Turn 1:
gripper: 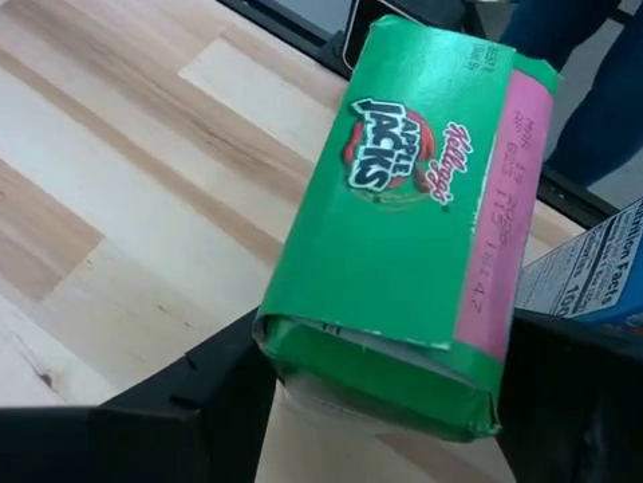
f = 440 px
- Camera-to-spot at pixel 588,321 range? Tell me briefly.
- Estimated at 9.8 centimetres.
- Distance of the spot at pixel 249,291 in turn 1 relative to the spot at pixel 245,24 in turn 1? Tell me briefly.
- Roughly 15.7 centimetres in a straight line.
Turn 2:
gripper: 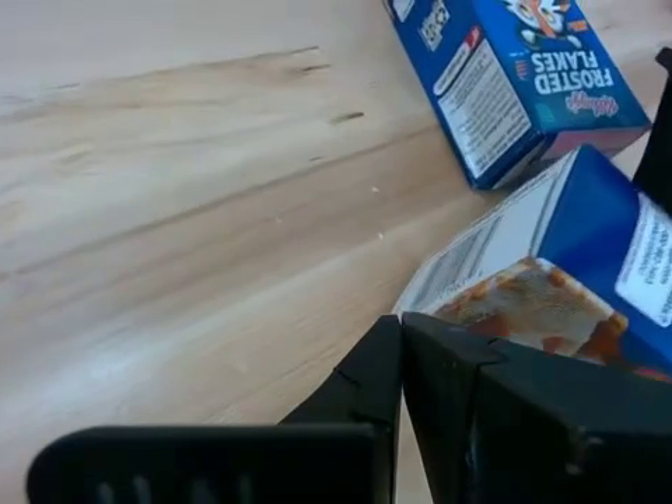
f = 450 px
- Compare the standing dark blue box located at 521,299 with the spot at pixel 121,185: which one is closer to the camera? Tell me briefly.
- Looks like the standing dark blue box located at 521,299.
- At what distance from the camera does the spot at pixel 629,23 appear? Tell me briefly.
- 34.4 centimetres, roughly.
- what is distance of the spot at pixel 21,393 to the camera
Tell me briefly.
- It's 10.6 centimetres away.
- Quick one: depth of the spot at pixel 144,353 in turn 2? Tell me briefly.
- Close to 11.9 centimetres.
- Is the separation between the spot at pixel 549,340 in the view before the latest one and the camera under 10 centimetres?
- Yes
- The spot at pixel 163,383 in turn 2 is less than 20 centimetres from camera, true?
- Yes
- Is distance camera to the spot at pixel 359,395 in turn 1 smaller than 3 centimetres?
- No
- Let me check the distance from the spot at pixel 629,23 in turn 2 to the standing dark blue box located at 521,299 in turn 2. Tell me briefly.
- Just about 36.3 centimetres.
